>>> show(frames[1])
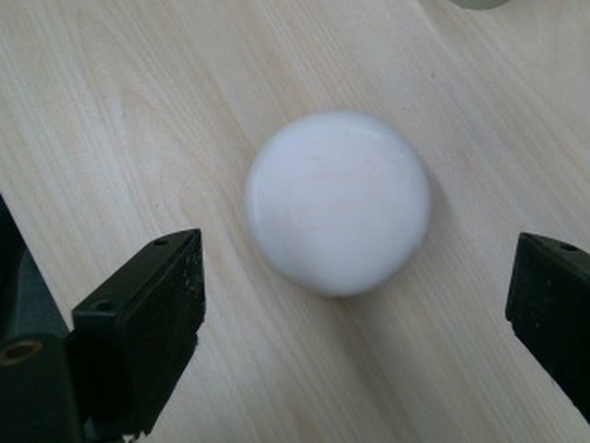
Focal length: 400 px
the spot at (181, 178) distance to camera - 0.17 meters
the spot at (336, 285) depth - 0.13 meters
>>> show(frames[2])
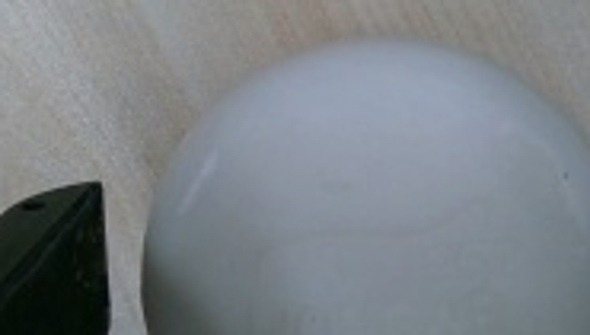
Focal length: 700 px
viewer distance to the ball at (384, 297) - 0.09 meters
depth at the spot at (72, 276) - 0.08 meters
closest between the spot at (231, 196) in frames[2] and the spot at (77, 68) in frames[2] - the spot at (231, 196) in frames[2]
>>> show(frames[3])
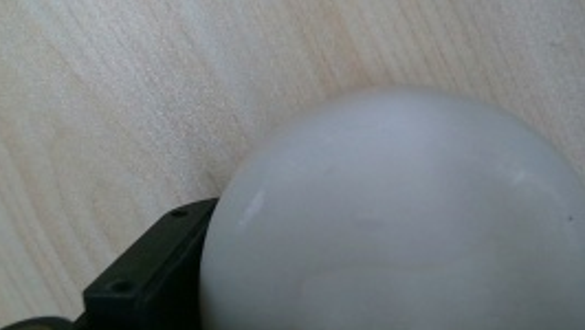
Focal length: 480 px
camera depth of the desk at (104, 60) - 0.11 meters
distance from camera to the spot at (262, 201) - 0.07 meters
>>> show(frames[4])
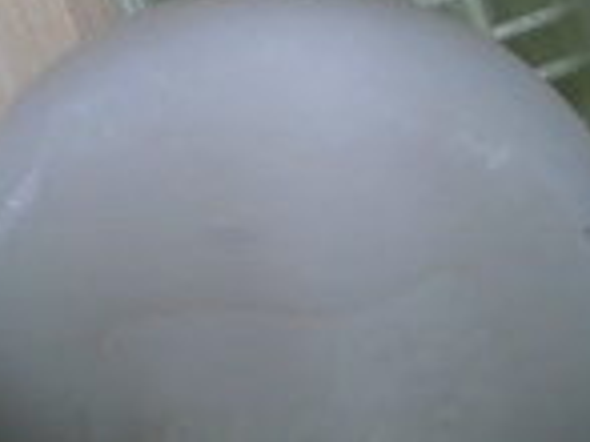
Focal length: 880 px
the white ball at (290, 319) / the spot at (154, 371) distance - 0.01 meters
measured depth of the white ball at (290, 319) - 0.07 meters
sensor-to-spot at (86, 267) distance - 0.07 meters
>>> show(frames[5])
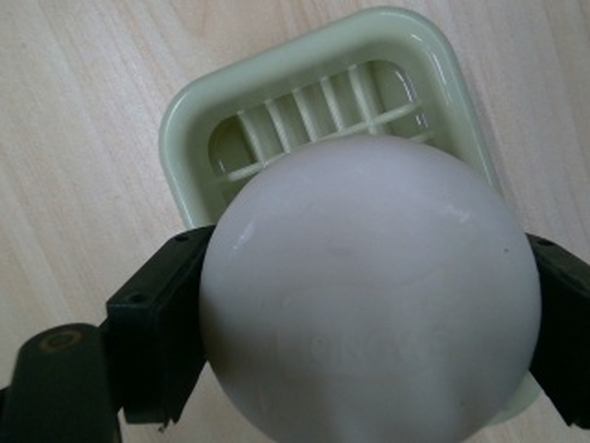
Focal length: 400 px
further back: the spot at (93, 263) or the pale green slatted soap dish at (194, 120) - the spot at (93, 263)
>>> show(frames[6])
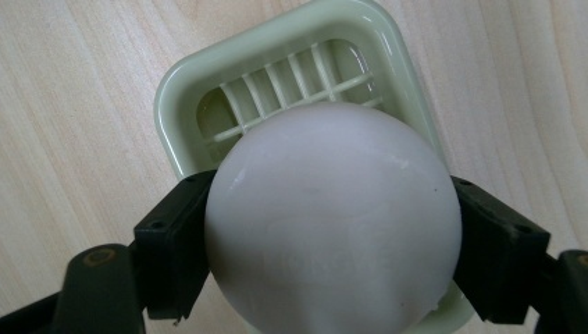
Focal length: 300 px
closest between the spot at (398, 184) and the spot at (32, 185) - the spot at (398, 184)
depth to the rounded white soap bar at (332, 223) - 0.07 meters
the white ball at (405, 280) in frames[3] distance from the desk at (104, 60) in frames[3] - 0.08 meters
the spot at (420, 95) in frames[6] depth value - 0.09 meters
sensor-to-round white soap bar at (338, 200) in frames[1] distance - 0.13 meters
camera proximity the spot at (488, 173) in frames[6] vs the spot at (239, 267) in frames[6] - the spot at (239, 267) in frames[6]
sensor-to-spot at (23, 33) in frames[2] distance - 0.12 meters
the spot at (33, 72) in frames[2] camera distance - 0.12 meters
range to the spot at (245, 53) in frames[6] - 0.09 meters
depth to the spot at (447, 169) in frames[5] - 0.07 meters
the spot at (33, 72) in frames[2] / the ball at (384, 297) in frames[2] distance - 0.08 meters
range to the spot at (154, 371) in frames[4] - 0.07 meters
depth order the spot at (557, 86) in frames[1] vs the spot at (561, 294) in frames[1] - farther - the spot at (557, 86) in frames[1]
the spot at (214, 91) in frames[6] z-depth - 0.12 meters
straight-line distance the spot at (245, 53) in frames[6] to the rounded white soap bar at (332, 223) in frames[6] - 0.06 meters
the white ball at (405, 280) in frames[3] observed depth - 0.06 meters
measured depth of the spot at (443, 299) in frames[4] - 0.07 meters
